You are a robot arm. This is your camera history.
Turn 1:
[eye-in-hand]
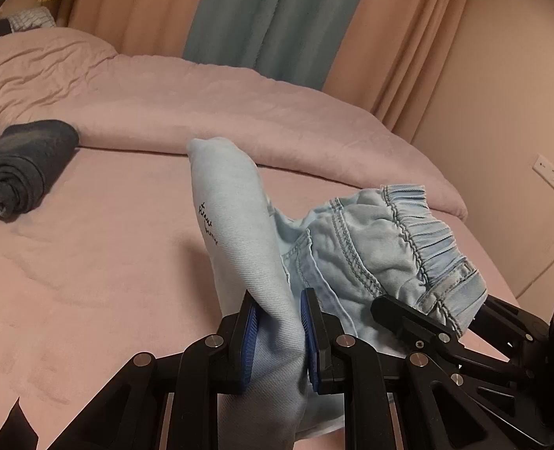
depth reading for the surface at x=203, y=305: 214mm
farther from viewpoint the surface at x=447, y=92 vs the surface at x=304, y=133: the surface at x=447, y=92
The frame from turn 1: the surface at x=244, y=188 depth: 147mm
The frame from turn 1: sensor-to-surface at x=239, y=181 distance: 150mm
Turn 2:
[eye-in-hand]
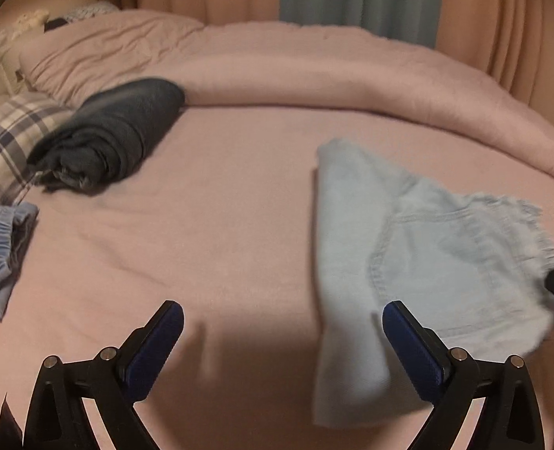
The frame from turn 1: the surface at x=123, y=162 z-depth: 341mm
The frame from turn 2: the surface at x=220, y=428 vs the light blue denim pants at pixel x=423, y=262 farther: the light blue denim pants at pixel x=423, y=262
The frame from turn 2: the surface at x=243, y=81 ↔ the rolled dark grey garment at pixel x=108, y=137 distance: 225mm
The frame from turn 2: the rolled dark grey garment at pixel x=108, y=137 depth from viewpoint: 202mm
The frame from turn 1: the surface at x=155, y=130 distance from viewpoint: 366mm
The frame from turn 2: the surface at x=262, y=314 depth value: 149mm
